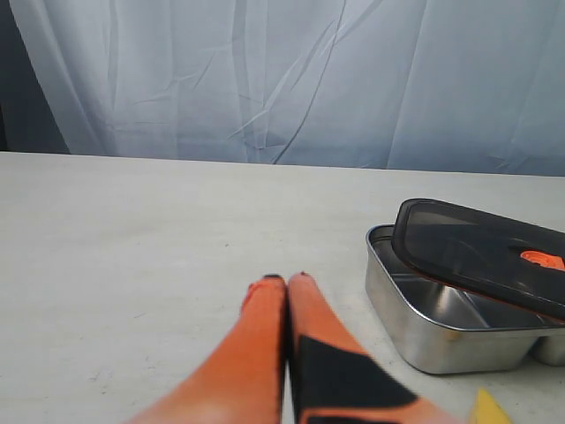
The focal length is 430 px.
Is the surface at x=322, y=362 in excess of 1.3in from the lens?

yes

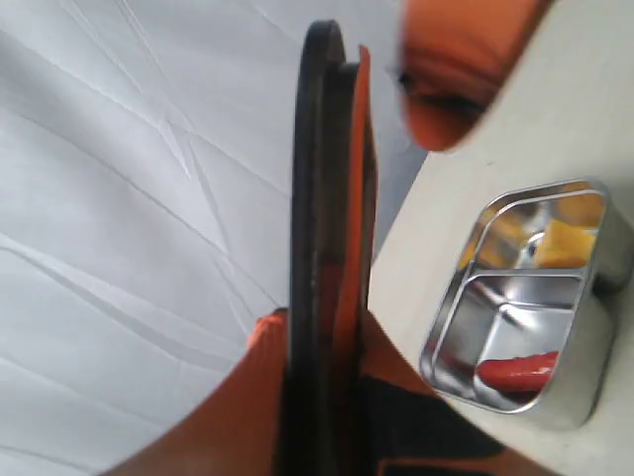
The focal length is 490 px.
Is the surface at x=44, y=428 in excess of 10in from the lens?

yes

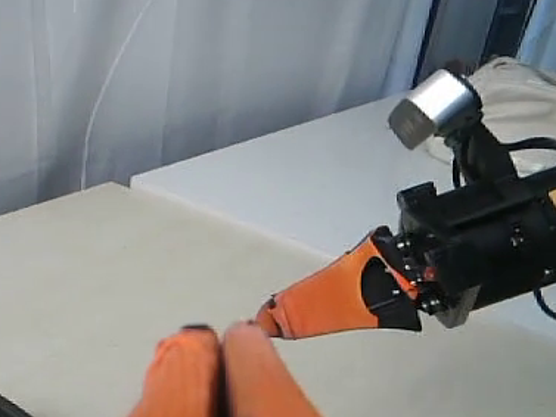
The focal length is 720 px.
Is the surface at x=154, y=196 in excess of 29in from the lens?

yes

